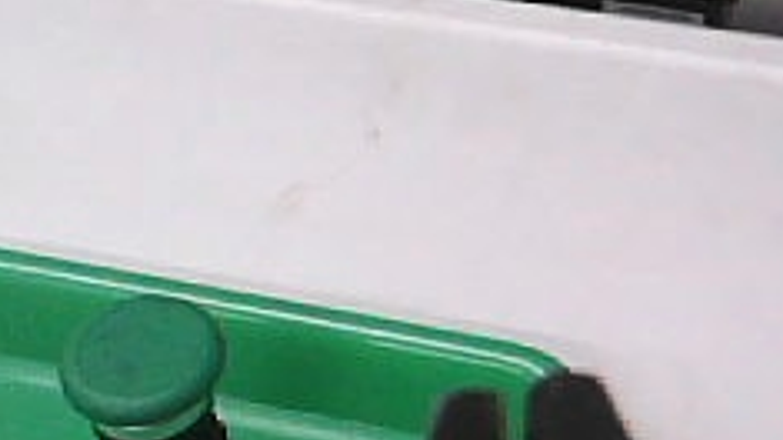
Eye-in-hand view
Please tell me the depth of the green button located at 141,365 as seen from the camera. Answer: 38.9 centimeters
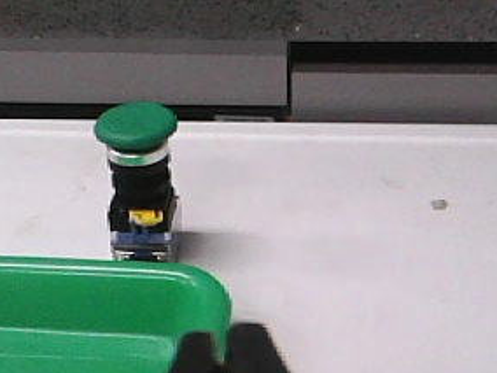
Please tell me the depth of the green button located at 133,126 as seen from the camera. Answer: 39.0 centimeters
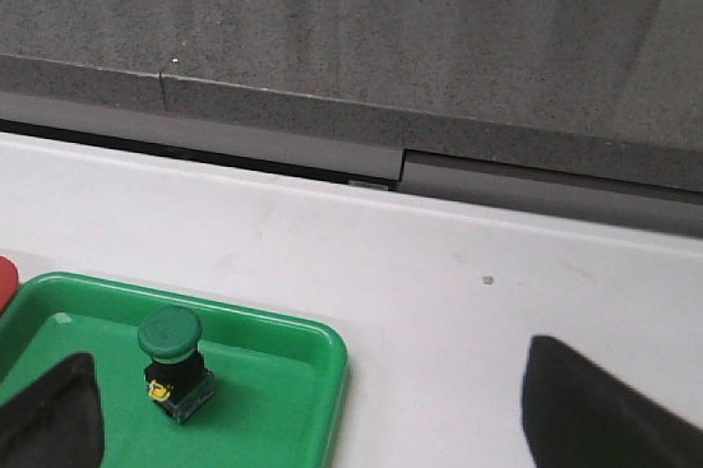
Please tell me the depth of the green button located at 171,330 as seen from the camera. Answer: 38.2 centimeters
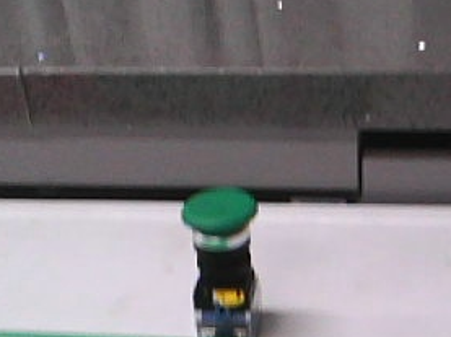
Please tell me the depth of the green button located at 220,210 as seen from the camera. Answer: 39.7 centimeters
